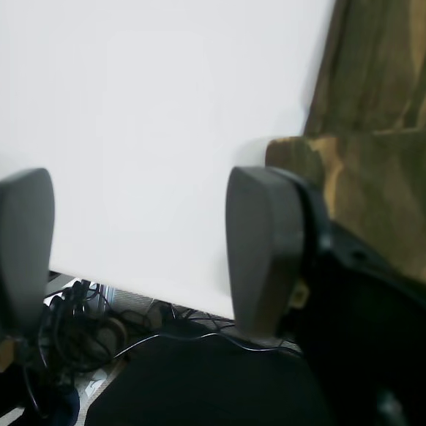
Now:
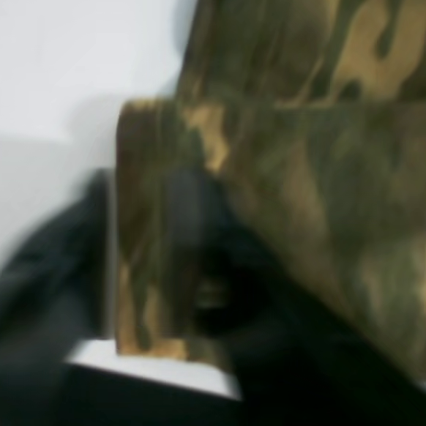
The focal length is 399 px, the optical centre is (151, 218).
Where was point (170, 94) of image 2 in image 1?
[301, 134]
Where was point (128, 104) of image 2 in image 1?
[272, 140]
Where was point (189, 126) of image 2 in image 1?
[313, 149]
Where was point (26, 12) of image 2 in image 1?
[208, 91]
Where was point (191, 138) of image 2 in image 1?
[314, 158]
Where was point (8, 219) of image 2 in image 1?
[194, 218]
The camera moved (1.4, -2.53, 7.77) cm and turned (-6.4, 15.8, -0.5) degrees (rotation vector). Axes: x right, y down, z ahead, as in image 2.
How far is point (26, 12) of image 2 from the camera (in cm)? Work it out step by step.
Same point in image 1: (208, 91)
Lens distortion: small
Corrected for the turn = (208, 91) rotated by (6.4, -15.8, 0.5) degrees = (99, 40)
Disparity in x = 99 − 26 = 73 px
Pixels from centre = 99 − 151 = -52 px
Depth = (focal length × move right − pixels from centre × move ahead) ÷ disparity = (399 × 1.4 − (-52) × 7.77) ÷ 73 = (558.6 − (-404.04)) ÷ 73 = 962.64 ÷ 73 = 13.2 cm
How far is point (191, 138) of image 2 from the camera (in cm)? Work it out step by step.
Same point in image 1: (314, 158)
Lens distortion: small
Corrected for the turn = (314, 158) rotated by (6.4, -15.8, 0.5) degrees = (199, 118)
Disparity in y = 118 − 138 = -20 px
Pixels from centre = 118 − 218 = -100 px
Depth = (focal length × move down − pixels from centre × move ahead) ÷ disparity = (399 × (-2.53) − (-100) × 7.77) ÷ (-20) = (-1009.47 − (-777)) ÷ (-20) = -232.47 ÷ (-20) = 11.6 cm
